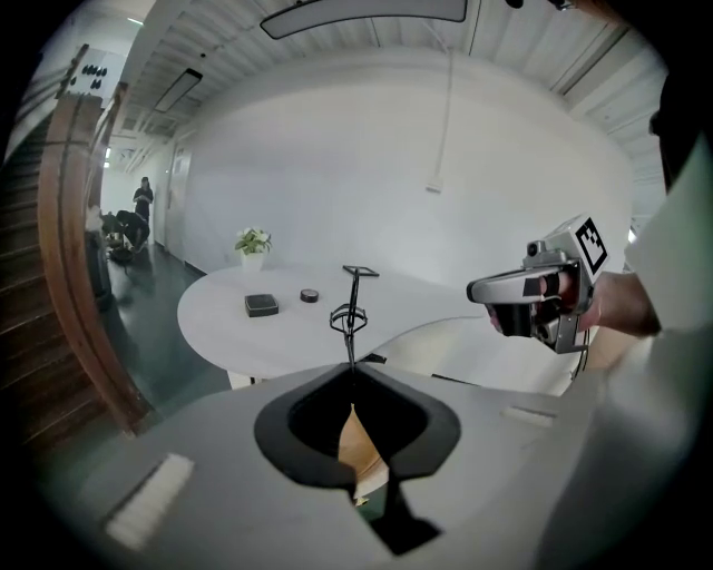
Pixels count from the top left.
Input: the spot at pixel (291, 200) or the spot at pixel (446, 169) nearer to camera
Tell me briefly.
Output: The spot at pixel (446, 169), it seems.
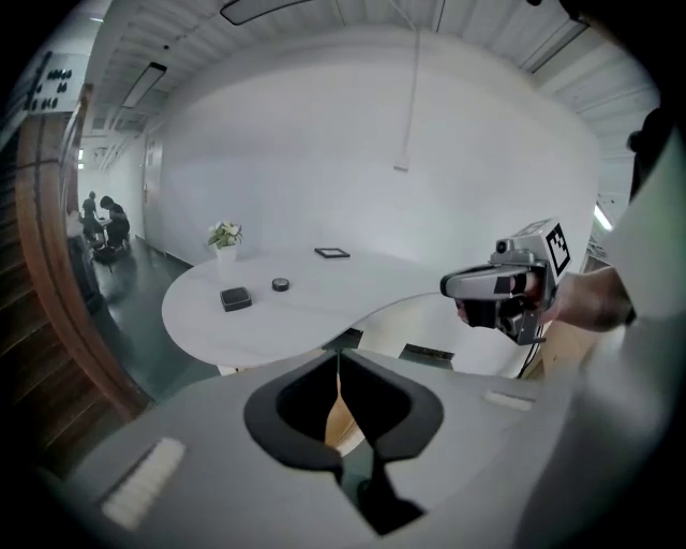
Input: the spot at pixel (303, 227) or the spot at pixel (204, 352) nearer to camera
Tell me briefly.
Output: The spot at pixel (204, 352), it seems.
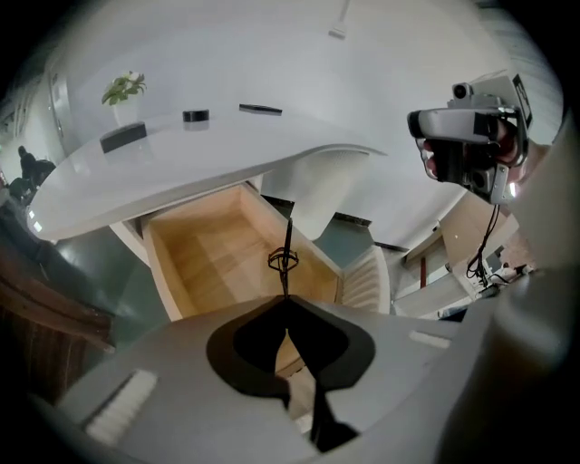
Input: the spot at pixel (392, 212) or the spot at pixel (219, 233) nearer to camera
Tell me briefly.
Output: The spot at pixel (219, 233), it seems.
